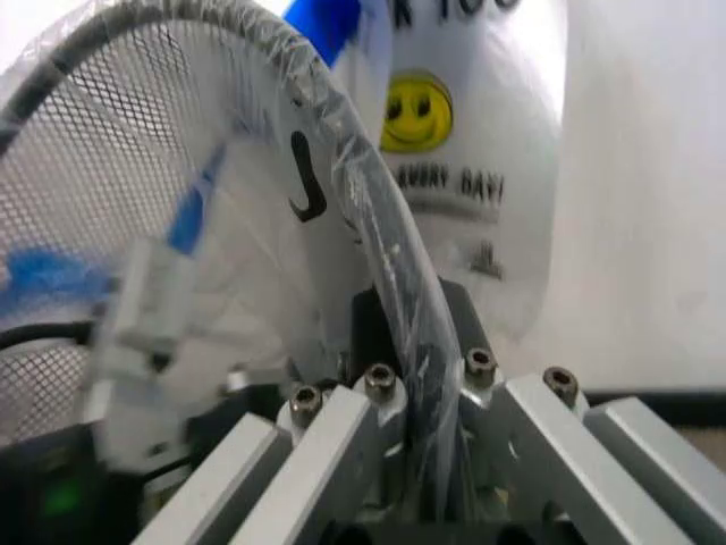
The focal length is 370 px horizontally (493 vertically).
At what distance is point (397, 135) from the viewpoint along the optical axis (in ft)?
1.393

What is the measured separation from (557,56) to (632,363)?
1.206ft

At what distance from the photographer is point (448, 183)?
1.343 ft

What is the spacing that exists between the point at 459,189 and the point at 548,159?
0.097 m

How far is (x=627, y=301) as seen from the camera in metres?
0.474

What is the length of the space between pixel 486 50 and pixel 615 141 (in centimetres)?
19.1

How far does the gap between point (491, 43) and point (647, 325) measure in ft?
1.200

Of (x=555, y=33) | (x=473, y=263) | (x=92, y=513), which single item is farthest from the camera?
(x=473, y=263)

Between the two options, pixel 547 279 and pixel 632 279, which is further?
pixel 632 279

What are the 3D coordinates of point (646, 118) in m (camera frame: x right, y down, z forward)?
(0.311, -0.130, 0.395)

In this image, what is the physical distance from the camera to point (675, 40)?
14.41 inches

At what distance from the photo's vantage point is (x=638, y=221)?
0.436 metres

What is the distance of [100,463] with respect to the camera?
0.406 feet

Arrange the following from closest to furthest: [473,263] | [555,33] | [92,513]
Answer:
[92,513] → [555,33] → [473,263]

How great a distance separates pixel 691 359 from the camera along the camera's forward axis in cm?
49.1

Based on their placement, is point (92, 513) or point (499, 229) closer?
point (92, 513)

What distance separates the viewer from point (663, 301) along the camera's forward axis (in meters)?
0.468

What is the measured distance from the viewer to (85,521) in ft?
0.383

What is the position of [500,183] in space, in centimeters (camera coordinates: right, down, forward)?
(13.8, -6.9, 35.9)

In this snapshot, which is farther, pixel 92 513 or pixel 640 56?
pixel 640 56

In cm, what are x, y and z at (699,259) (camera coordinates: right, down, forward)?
(41.1, -1.8, 44.1)

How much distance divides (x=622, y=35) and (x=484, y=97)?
162 millimetres

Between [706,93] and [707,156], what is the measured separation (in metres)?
0.053
